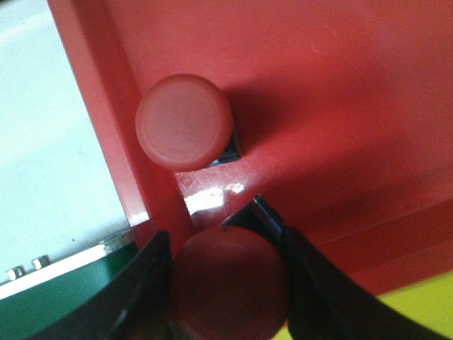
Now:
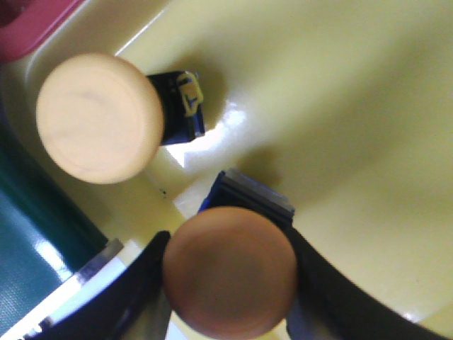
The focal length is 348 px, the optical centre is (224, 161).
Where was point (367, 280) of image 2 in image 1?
out of view
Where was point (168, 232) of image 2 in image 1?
on the gripper
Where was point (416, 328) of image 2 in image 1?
on the gripper
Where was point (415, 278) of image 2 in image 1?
out of view
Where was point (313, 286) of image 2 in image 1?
on the gripper
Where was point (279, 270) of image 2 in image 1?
moved
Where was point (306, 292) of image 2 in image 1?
on the gripper
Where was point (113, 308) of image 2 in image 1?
on the gripper
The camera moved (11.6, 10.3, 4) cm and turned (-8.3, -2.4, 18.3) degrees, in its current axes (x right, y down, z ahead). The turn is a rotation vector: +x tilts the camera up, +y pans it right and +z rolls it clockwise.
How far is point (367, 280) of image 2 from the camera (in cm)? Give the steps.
Same point in image 1: out of view, so can't triangulate
Estimated depth ≈ 17.9 cm
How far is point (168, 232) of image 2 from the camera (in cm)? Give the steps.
Same point in image 1: it moves with the camera, so can't triangulate
Estimated depth ≈ 11.2 cm
